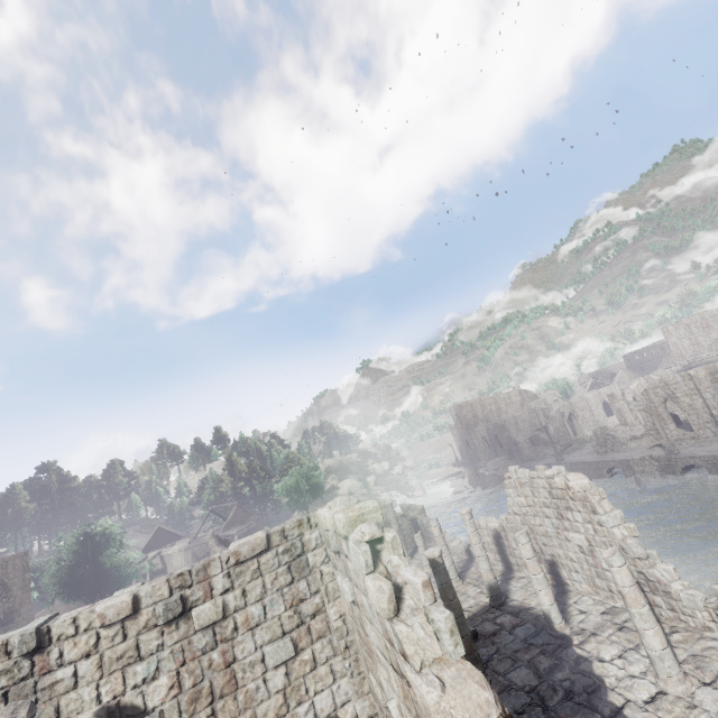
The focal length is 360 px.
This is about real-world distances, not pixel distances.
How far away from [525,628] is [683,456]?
2918 cm

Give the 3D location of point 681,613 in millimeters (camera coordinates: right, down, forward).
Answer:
(9862, 7769, 10977)

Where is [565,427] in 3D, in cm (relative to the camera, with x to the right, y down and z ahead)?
(3423, 1141, 5938)

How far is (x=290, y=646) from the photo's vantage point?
24.4ft

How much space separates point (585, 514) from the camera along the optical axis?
526 inches

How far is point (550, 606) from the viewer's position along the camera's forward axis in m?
12.3

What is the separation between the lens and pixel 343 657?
292 inches

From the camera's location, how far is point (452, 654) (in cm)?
429

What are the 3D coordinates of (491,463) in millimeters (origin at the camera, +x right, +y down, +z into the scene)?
(22878, 18052, 61781)

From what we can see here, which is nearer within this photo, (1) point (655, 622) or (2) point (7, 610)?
(1) point (655, 622)

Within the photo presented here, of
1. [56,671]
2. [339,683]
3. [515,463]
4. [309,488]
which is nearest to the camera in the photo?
[56,671]

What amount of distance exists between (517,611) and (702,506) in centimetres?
2178

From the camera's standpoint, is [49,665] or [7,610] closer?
[49,665]

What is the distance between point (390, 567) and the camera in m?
5.32

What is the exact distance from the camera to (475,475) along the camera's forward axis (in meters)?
73.6

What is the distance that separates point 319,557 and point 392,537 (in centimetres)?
321

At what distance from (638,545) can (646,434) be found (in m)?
36.6

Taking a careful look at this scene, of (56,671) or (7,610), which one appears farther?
(7,610)

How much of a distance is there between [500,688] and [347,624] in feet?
22.9

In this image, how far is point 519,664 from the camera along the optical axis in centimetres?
1152

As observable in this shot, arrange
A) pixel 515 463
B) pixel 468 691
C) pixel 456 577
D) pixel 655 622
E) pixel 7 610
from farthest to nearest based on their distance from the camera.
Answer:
pixel 515 463 → pixel 7 610 → pixel 456 577 → pixel 655 622 → pixel 468 691

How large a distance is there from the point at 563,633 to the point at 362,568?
11.5m

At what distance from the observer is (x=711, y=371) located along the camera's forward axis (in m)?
33.2
